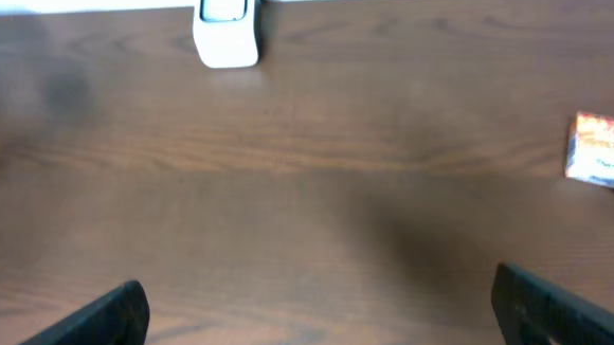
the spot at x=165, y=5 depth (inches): 25
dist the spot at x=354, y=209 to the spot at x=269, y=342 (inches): 6
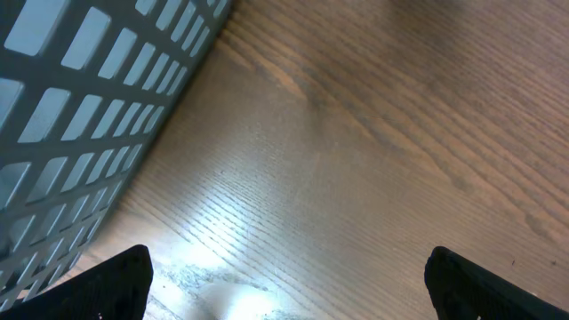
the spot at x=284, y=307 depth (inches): 12
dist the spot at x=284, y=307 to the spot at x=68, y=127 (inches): 10
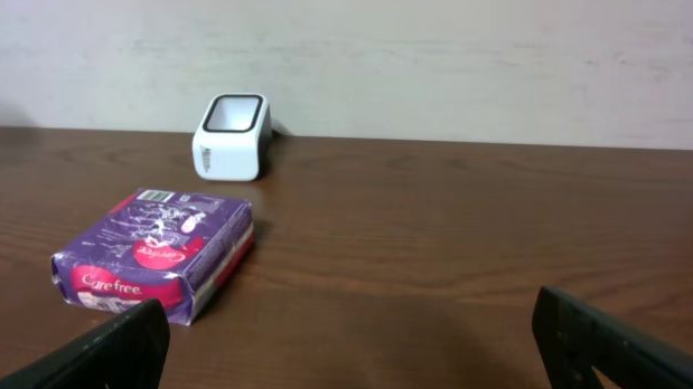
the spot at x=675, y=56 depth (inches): 20
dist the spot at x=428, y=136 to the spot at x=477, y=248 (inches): 11
